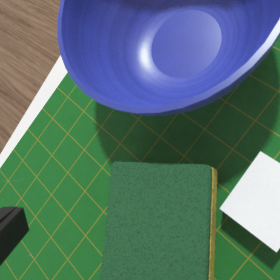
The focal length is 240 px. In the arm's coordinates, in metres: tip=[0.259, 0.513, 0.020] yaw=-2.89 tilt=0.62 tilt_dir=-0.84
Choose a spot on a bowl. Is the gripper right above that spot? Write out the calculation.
Bowl: pixel (165, 49)
Where the gripper would land if lowered vertically: (199, 209)
Error right in the image ≈ -0.027 m
Error up in the image ≈ 0.107 m
Image right, in the arm's axes = (cos(yaw), sin(yaw)) = (cos(-2.89), sin(-2.89)) = (-0.969, -0.249)
Image up, in the arm's axes = (-sin(yaw), cos(yaw)) = (0.249, -0.969)
Move = error right · image right + error up · image up = -0.027 · (-0.969, -0.249) + 0.107 · (0.249, -0.969) = (0.053, -0.097) m
New position = tip + move = (0.259, 0.513) + (0.053, -0.097) = (0.312, 0.416) m
Distance to move = √(0.053² + (-0.097)²) = 0.111 m
Lined up (within 0.02 m)? 0.111 ≥ 0.02, so no
